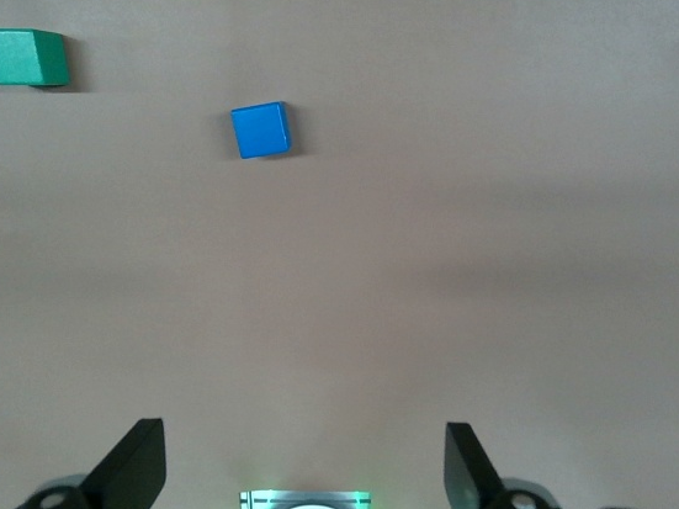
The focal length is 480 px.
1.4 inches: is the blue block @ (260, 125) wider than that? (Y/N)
Y

